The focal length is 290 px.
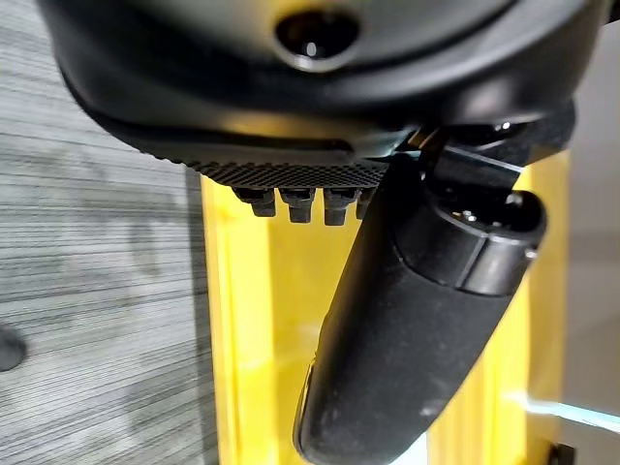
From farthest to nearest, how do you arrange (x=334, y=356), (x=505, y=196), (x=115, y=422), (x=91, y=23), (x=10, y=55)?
(x=115, y=422) → (x=10, y=55) → (x=334, y=356) → (x=505, y=196) → (x=91, y=23)

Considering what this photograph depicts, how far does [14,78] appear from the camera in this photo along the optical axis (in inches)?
17.99

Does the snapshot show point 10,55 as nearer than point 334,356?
No

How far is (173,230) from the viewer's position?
641 millimetres

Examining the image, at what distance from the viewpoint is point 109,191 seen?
21.84 inches

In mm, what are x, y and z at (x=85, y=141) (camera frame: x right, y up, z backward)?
(-429, 188, -527)

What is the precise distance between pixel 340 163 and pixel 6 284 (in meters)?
0.65

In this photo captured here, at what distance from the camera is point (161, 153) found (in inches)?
2.51

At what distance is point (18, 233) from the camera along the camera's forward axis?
470 mm

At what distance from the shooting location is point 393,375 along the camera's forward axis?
3.04 inches

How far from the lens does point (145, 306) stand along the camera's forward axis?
608 mm

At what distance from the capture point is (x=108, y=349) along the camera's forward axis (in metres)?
0.57

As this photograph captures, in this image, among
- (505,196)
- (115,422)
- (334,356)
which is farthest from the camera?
(115,422)

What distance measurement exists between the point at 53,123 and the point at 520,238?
695 mm

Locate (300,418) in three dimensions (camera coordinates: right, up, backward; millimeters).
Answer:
(-8, -61, -103)

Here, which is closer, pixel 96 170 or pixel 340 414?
pixel 340 414

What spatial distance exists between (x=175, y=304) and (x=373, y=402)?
670mm

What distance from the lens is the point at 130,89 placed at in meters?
0.05

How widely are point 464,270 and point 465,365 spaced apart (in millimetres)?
30

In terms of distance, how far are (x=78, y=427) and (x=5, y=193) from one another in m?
0.43

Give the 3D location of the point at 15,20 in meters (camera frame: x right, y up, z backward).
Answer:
(-0.499, 0.365, -0.449)

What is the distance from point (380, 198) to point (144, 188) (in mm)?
657
